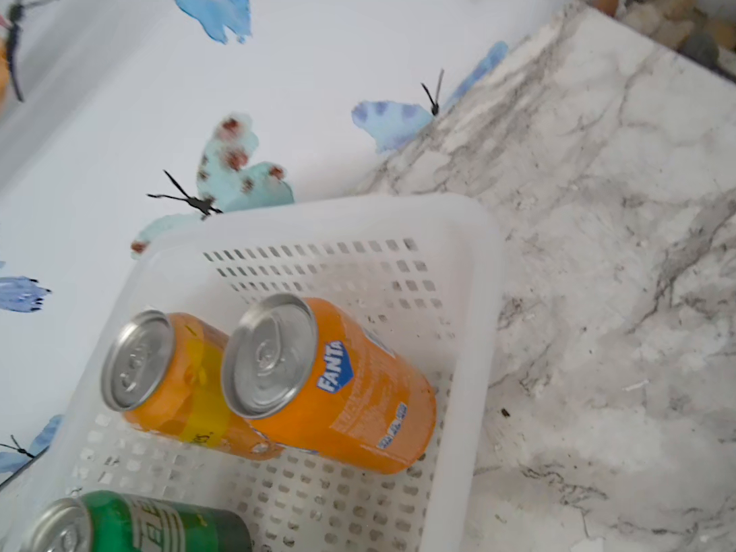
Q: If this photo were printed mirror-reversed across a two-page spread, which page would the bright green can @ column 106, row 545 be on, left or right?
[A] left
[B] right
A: B
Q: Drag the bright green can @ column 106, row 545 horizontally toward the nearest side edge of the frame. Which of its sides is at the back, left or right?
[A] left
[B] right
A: B
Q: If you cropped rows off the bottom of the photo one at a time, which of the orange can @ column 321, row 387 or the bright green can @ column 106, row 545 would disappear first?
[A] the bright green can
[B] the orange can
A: A
